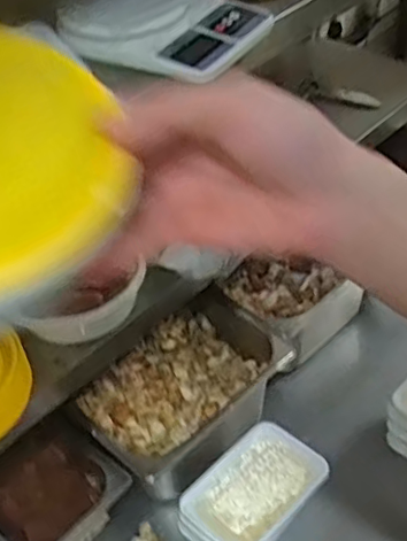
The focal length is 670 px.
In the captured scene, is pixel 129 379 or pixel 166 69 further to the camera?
pixel 129 379

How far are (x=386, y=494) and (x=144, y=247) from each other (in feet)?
2.665

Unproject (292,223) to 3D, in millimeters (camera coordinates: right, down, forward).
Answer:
(43, -22, 321)

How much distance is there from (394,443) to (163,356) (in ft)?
1.104

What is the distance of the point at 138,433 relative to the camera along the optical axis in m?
0.853

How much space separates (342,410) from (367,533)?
25.4cm

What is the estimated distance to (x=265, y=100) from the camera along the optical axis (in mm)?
306

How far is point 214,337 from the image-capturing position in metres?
0.948

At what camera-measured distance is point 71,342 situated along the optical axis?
0.761 m

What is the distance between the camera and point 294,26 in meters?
1.273

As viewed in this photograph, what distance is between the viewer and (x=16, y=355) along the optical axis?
28.16 inches

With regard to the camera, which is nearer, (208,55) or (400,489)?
(208,55)

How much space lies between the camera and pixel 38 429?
0.880m

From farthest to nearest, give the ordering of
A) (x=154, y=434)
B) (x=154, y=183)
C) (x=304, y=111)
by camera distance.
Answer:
1. (x=154, y=434)
2. (x=154, y=183)
3. (x=304, y=111)

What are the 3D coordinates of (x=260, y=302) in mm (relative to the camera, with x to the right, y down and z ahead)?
(91, 51, 1064)

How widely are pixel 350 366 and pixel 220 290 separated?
0.247 meters

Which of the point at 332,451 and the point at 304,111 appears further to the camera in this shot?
the point at 332,451

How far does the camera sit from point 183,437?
2.773ft

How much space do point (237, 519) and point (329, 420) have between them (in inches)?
12.33

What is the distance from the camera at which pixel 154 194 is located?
0.353 metres

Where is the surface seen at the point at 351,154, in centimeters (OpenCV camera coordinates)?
(6.8, -5.3, 31.2)

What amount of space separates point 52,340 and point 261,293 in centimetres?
39.5

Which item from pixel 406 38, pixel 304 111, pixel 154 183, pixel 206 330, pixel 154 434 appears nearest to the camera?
pixel 304 111
